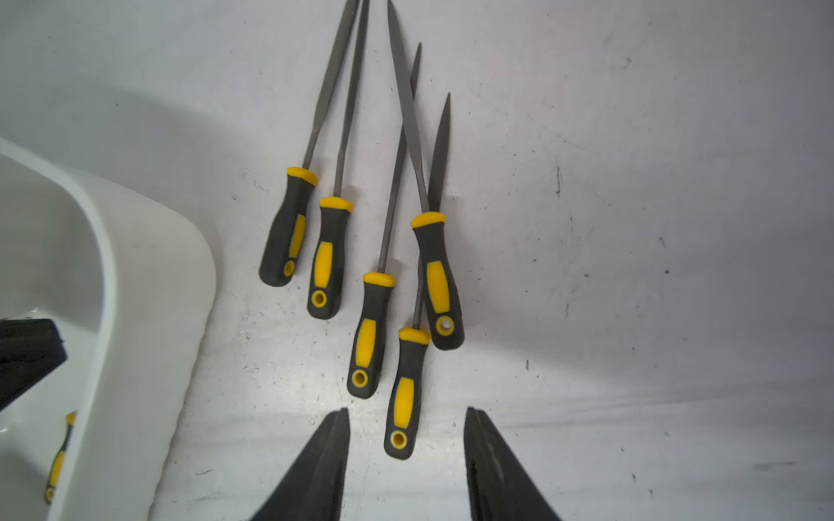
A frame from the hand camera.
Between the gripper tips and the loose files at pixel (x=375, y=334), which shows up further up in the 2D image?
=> the loose files at pixel (x=375, y=334)
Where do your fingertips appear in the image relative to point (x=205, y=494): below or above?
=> above
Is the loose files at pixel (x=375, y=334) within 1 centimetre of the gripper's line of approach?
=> no
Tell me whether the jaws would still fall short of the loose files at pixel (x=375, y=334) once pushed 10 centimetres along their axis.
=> no
